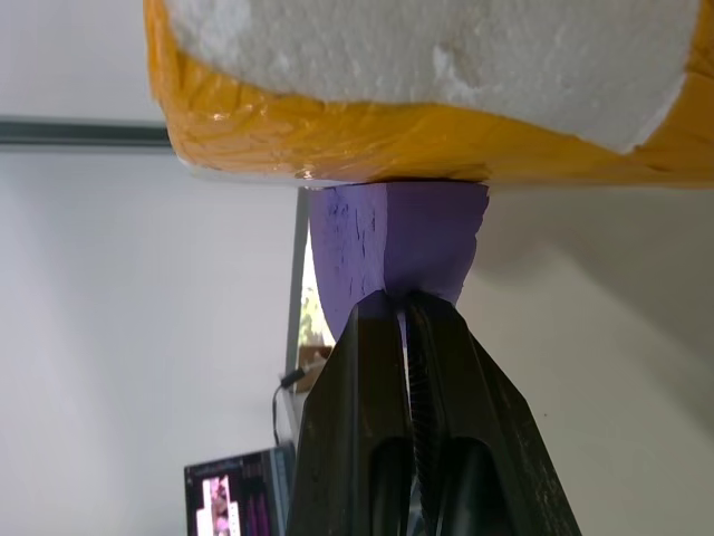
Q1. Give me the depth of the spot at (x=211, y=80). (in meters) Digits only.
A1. 0.053

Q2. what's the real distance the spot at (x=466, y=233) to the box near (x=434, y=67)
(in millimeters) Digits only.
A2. 45

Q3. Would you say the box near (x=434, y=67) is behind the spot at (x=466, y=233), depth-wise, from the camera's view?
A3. no

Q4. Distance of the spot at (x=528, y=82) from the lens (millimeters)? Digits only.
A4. 54

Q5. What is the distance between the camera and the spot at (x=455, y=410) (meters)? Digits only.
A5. 0.064

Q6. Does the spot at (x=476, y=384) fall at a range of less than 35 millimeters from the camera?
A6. no

